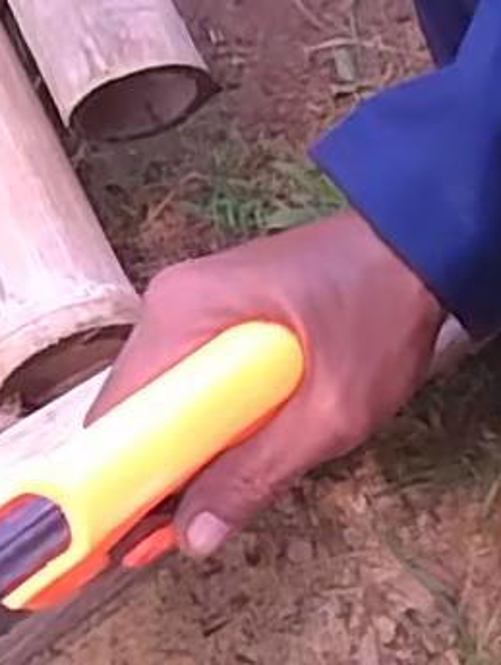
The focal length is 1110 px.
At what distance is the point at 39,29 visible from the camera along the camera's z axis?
536 mm

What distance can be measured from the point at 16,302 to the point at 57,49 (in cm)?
12.2

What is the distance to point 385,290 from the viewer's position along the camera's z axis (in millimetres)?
332

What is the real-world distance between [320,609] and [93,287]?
212mm

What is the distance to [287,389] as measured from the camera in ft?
1.049

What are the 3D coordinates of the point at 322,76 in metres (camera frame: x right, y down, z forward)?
(0.048, -0.170, 0.726)

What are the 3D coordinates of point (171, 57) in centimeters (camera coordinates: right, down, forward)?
(-3.7, -13.0, 52.1)

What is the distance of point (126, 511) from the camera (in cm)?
31.1

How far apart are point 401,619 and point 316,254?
0.319 metres

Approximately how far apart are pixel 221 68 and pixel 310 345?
44.7 centimetres

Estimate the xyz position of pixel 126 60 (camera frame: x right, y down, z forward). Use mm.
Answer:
(-57, -127, 516)

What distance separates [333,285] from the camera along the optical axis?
328 millimetres

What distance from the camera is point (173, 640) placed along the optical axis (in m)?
0.593

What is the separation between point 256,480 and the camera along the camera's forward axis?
32.9 centimetres

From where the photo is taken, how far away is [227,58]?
73.2 cm

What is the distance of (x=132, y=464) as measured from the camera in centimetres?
31.3
